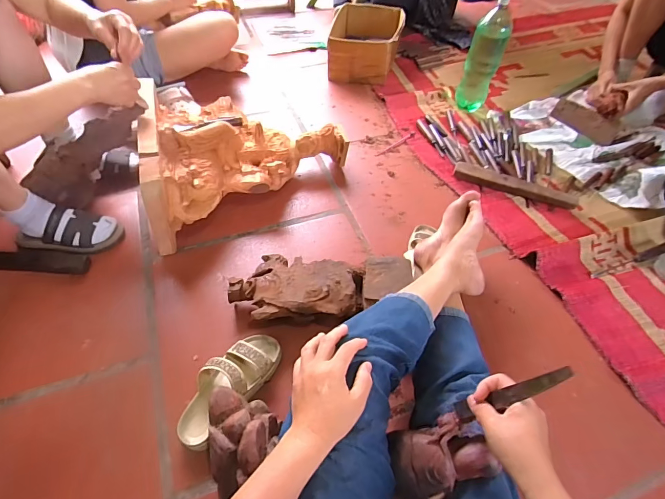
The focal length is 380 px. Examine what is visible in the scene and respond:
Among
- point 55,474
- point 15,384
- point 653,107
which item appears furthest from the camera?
point 653,107

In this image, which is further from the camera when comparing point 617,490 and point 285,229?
point 285,229

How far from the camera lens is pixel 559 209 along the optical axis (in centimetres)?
101.8

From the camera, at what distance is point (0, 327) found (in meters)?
0.754

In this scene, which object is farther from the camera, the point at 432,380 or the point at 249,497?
the point at 432,380

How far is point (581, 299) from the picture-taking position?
0.850 metres

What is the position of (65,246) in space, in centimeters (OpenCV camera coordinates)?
(-61.6, -0.7, 85.7)

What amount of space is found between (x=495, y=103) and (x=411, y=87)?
30.3 centimetres

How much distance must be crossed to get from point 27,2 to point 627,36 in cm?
167.4

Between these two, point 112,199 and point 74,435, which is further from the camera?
point 112,199

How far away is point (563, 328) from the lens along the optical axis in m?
0.812

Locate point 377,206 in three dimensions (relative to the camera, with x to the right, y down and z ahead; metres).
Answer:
(0.120, -0.117, 1.029)

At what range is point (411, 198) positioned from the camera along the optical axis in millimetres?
1040

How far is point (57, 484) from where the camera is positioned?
2.000 feet

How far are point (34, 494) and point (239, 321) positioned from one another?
1.386 feet

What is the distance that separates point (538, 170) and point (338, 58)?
0.755m

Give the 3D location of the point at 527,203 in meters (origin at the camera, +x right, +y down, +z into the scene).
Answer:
(0.530, -0.125, 1.040)

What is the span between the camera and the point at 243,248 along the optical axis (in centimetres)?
92.7

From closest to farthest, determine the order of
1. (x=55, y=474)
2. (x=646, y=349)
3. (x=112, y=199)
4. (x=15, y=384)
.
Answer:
(x=55, y=474), (x=15, y=384), (x=646, y=349), (x=112, y=199)

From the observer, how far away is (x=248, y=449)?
545 mm

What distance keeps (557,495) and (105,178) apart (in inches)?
44.61

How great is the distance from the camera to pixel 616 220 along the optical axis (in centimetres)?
100.8

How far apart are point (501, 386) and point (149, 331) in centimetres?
66.8
